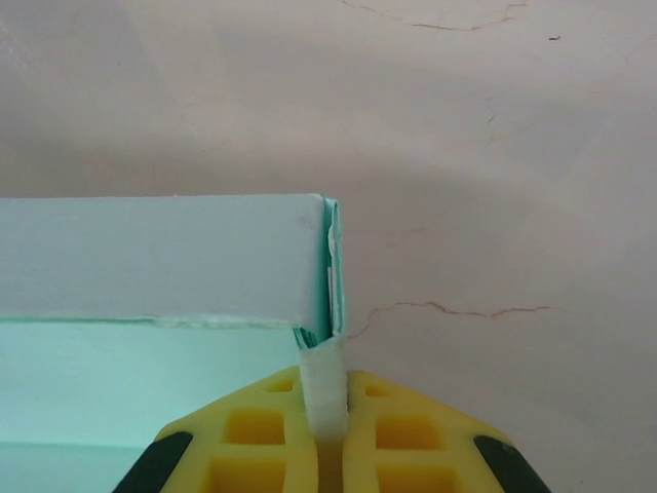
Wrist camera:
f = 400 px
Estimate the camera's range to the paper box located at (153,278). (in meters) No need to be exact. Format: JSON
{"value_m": 0.06}

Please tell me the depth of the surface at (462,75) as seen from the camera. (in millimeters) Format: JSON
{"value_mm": 221}

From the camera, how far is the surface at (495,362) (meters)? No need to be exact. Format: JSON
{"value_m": 0.16}

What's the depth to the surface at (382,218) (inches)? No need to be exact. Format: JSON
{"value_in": 7}

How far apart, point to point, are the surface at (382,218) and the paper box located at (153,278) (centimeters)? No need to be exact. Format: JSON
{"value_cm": 14}

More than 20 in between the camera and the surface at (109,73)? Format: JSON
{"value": false}

